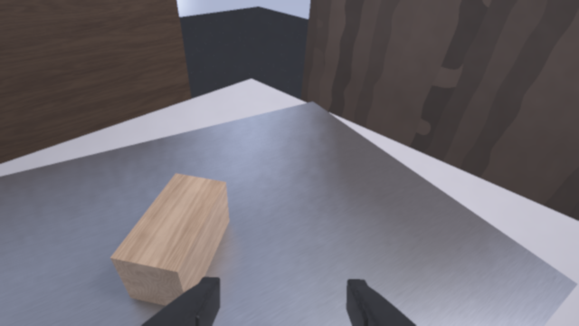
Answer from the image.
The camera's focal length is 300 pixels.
Operator: Which is nearer in depth, the block at 174,240 or point 342,199? Tell me briefly.
Robot: It's the block at 174,240.
Operator: Estimate how far from the lens point 279,165 is. Give it in metres. Tell me briefly.
Robot: Its depth is about 0.376 m.
Operator: Guess how far point 167,222 is from the lens. Give it in metres. Tell me briefly.
Robot: Looks like 0.226 m.
Operator: I want to know how far the block at 174,240 is from point 270,92. Give it in metres. Tell me briefly.
Robot: Somewhere around 0.384 m.
Operator: quick q: point 89,102 under 1 m from the cam?
Robot: yep
Operator: Report the depth value at point 505,64. Give it in metres. Tell me briefly.
Robot: 0.467 m from the camera.
Operator: How long would a straight line from point 29,8 to point 342,199 be, in metres? Tell me briefly.
Robot: roughly 0.591 m
